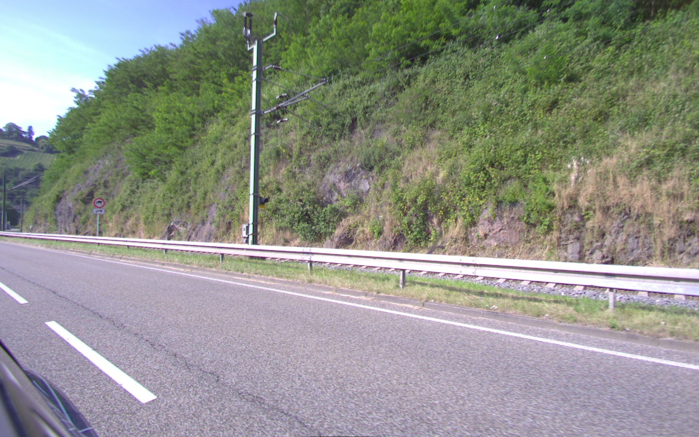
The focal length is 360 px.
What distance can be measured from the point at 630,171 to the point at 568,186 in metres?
1.82

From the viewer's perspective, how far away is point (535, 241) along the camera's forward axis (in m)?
13.8

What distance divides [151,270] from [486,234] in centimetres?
1256

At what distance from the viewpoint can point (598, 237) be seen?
1210cm

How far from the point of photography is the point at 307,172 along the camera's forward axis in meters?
23.5

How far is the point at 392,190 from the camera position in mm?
18856

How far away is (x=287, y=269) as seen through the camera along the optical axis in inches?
368

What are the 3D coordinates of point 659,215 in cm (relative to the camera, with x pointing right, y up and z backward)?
(983, 5, -1133)

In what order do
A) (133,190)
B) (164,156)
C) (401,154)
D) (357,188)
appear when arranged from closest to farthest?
1. (401,154)
2. (357,188)
3. (164,156)
4. (133,190)

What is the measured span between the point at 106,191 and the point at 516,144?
45.8 metres

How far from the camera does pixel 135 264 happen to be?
13.6 m

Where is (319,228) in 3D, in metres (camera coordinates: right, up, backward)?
(-1.45, -0.65, -21.31)

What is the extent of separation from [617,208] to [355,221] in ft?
38.2

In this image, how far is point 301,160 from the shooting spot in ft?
78.9

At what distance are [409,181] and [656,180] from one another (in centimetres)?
959

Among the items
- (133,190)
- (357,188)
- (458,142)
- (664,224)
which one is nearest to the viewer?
(664,224)

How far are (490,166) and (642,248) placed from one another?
5.63 metres

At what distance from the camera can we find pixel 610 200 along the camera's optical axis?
1219 cm

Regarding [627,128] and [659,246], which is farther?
[627,128]

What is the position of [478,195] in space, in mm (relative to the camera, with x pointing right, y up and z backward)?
(5686, 906, -15298)

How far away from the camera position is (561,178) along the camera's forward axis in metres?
13.3

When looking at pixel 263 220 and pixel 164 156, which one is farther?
pixel 164 156

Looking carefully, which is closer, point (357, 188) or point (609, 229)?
point (609, 229)
